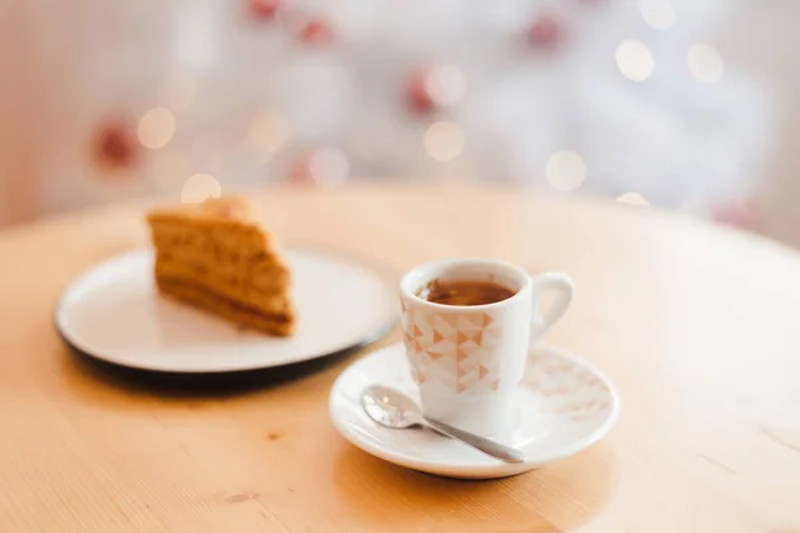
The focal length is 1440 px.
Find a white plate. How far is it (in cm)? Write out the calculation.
Position in the image: (208, 340)
Edges: (56, 324), (395, 311)
Size in pixels = sqrt((395 - 56)^2 + (324 - 311)^2) = 339 px
Physical size: about 17.9 cm
Distance from the camera = focal length * physical size / size in pixels = 1440 * 17.9 / 339 = 76.0 cm
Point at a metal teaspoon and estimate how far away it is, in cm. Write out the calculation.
Position in the image: (414, 416)
Edges: (362, 396), (524, 460)
Size in pixels = sqrt((524 - 362)^2 + (460 - 396)^2) = 174 px
Physical size: about 7.9 cm
Distance from the camera = focal length * physical size / size in pixels = 1440 * 7.9 / 174 = 65.4 cm
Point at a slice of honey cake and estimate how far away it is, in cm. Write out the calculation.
Position in the image: (223, 264)
Edges: (154, 209), (294, 321)
Size in pixels = sqrt((294 - 154)^2 + (321 - 209)^2) = 179 px
Physical size: about 9.8 cm
Distance from the camera = focal length * physical size / size in pixels = 1440 * 9.8 / 179 = 78.8 cm
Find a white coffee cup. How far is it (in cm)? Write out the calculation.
Position in the image: (476, 340)
Edges: (436, 419), (514, 265)
Size in pixels = sqrt((514 - 436)^2 + (419 - 265)^2) = 173 px
Physical size: about 7.5 cm
Distance from the camera = focal length * physical size / size in pixels = 1440 * 7.5 / 173 = 62.4 cm
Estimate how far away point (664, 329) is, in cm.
74.6
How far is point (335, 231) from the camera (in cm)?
92.0
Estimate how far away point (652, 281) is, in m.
0.809
